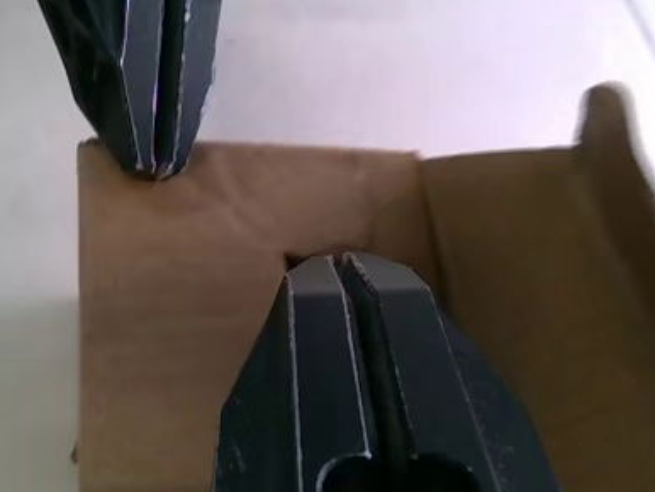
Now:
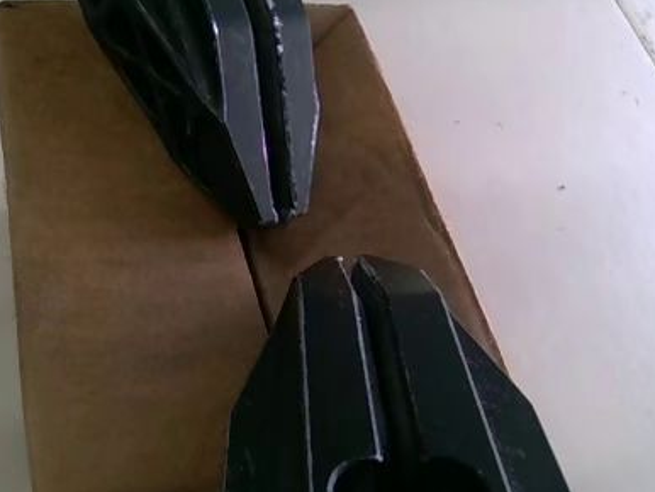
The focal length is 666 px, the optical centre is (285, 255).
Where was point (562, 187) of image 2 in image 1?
hidden
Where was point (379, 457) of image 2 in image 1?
on the gripper
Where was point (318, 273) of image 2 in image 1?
on the gripper
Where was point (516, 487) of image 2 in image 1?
on the gripper
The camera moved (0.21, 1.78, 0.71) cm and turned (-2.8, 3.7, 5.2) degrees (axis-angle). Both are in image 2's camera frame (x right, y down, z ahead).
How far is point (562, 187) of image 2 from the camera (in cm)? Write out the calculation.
Match in image 1: hidden, so can't triangulate
Depth by eye ~ 20.1 cm
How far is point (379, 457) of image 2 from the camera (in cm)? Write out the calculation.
Match in image 1: it moves with the camera, so can't triangulate
Depth by eye ~ 5.9 cm
